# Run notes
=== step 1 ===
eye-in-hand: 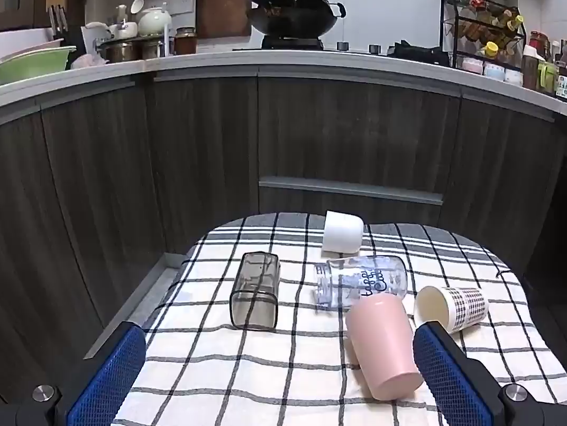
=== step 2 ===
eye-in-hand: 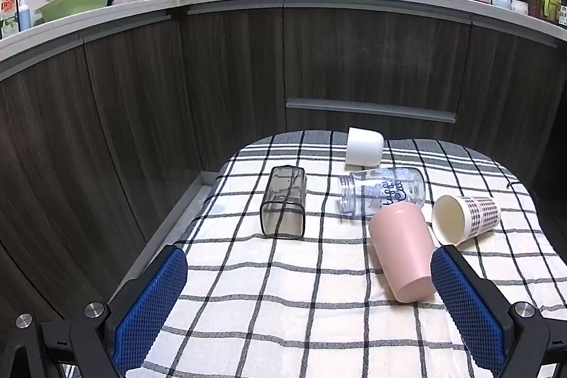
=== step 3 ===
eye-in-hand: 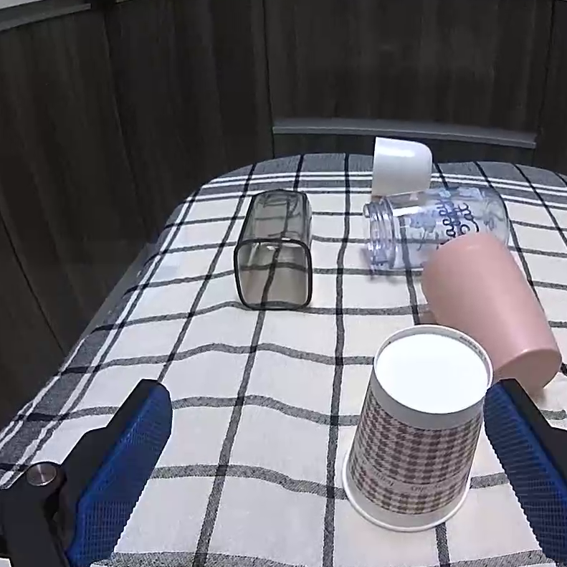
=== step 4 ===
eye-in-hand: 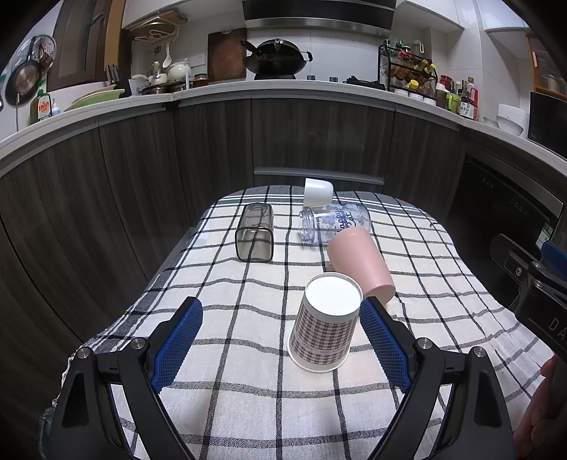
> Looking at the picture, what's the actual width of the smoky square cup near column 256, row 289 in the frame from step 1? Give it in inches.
2.2 in
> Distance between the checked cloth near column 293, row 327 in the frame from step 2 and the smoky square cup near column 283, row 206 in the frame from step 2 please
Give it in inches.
6.0 in
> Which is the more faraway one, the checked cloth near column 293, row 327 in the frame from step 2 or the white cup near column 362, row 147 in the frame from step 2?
the white cup
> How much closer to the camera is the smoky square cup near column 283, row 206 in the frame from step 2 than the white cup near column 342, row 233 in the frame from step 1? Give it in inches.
6.1 in
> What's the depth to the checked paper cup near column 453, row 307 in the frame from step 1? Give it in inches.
13.9 in
